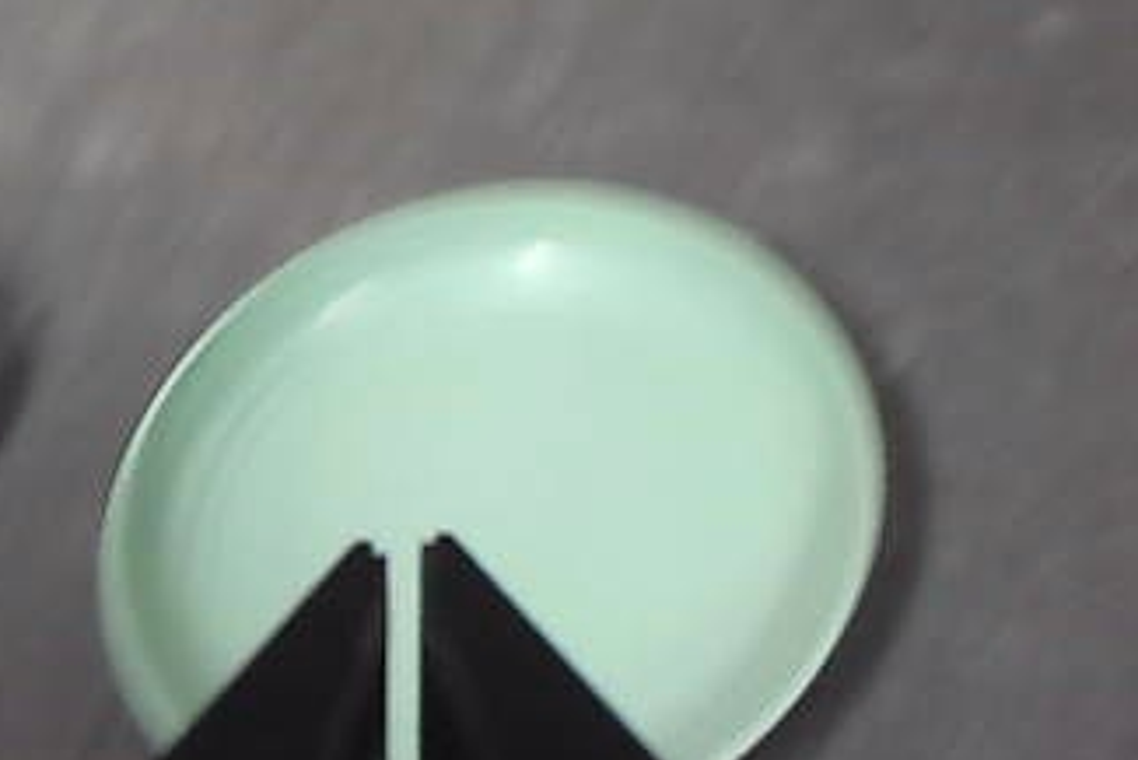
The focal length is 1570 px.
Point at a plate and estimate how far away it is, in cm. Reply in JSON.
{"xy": [572, 376], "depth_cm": 44.1}
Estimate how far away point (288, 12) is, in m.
0.61
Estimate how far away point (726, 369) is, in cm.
42.5
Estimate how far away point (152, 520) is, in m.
0.43
